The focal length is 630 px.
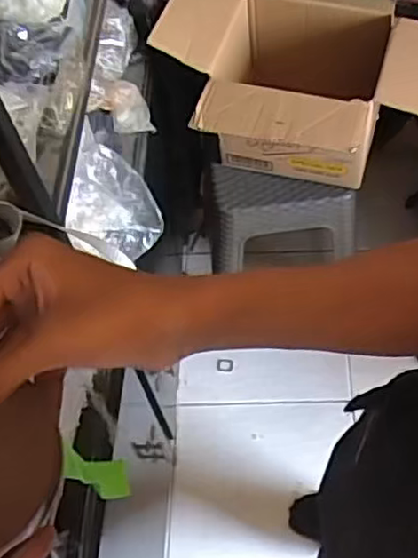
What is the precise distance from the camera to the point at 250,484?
138.6 cm

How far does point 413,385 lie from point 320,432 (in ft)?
3.064

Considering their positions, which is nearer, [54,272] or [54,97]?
[54,272]

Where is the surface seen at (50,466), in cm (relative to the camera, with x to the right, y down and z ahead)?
(-6.9, 8.2, 30.1)

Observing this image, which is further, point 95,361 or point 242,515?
point 242,515

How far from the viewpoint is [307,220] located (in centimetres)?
118.7

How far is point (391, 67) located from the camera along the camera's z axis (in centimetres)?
96.4

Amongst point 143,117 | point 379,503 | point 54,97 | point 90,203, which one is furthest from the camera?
point 143,117

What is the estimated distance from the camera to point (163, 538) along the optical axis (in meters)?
1.341

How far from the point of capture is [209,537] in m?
1.322

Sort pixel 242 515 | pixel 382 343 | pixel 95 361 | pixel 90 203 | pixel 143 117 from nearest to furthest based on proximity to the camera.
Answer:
pixel 95 361 → pixel 382 343 → pixel 90 203 → pixel 143 117 → pixel 242 515

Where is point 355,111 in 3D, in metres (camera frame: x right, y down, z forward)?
(0.230, -0.262, 0.949)

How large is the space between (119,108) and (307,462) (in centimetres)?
85.1

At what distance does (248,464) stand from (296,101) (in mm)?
792

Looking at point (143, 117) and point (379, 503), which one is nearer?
point (379, 503)

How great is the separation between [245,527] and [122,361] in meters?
1.138

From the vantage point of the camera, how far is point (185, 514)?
1356 millimetres

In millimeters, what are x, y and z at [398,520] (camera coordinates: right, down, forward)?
(128, 161, 425)

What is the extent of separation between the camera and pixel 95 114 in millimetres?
909

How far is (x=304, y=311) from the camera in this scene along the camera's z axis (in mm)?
346

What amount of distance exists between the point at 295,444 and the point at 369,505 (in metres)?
0.936

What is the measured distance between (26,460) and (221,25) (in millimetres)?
918

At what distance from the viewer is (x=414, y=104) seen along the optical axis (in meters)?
0.945
